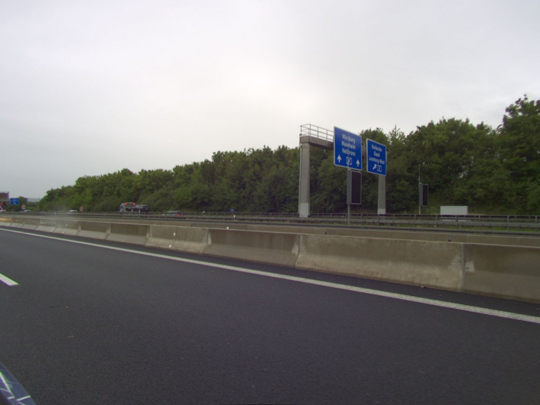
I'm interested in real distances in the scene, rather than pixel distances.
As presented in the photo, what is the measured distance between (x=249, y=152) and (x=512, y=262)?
6275 centimetres

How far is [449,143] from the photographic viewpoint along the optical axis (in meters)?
43.6

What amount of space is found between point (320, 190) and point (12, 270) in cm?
4829

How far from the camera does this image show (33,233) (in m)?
20.8

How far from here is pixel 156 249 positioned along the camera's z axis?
11.9 m

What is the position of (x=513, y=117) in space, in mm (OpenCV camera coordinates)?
(27197, -9211, 38147)

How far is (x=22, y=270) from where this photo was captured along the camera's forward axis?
8.07 m

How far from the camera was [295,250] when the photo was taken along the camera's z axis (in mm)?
8171

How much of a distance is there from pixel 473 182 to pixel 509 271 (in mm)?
38672

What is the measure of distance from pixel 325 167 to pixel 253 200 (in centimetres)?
1665

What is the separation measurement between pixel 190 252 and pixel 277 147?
2143 inches

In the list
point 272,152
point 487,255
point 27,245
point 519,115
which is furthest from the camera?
point 272,152

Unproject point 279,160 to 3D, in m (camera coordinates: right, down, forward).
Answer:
(1.82, -7.46, 62.15)

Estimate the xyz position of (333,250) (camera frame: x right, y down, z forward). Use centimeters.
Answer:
(141, 105, 752)

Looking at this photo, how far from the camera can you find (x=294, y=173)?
51.8 meters

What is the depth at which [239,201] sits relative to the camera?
62.4 meters

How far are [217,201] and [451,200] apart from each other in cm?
4011

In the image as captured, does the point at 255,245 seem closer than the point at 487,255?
No

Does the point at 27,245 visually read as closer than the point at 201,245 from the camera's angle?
No

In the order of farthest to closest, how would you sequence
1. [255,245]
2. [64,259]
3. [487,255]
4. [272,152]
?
[272,152] → [64,259] → [255,245] → [487,255]

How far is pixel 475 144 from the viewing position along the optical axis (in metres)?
41.0

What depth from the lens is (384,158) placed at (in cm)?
3934
